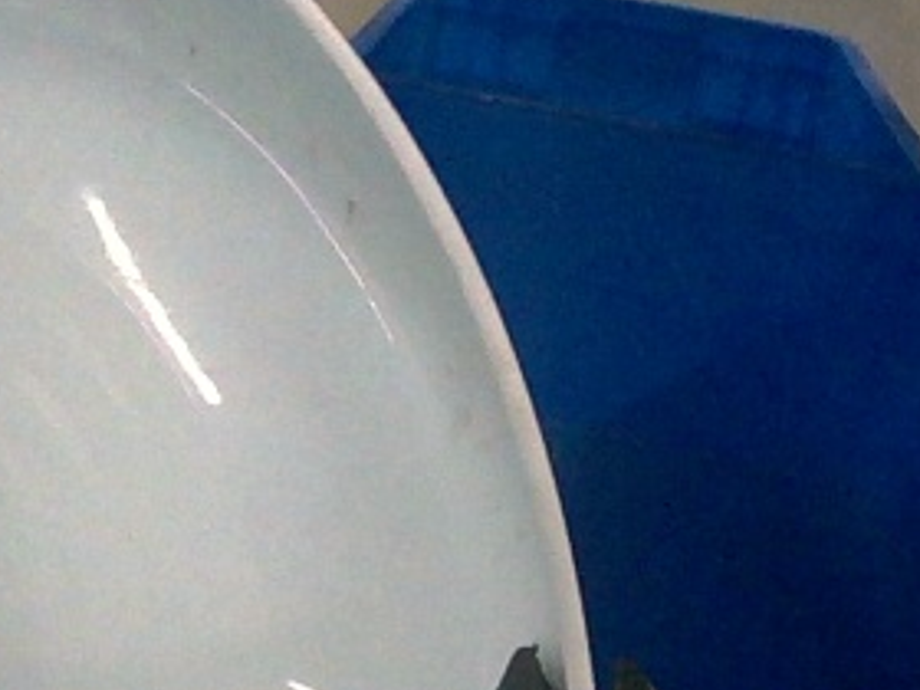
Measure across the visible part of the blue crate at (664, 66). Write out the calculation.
True size ≈ 35.3 cm
Edge pixels: (371, 25), (891, 99)
Apparent size = √((891 − 371)² + (99 − 25)²) = 525 px
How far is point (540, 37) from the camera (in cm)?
101.3
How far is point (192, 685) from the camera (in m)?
0.118
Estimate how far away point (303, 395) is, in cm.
11.4
